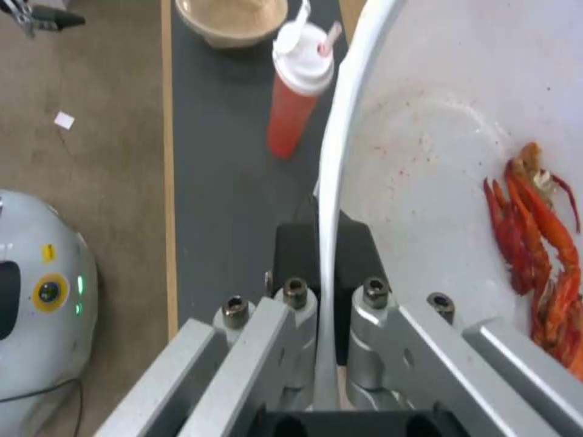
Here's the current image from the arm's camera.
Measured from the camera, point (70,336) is 0.881m away.
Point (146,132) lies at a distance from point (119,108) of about 0.142m.
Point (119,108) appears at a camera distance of 1.311m.
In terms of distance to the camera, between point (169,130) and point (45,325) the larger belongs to point (45,325).
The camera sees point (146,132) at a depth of 1.315m.
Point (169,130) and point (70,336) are 0.685m apart.
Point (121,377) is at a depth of 1.070m.
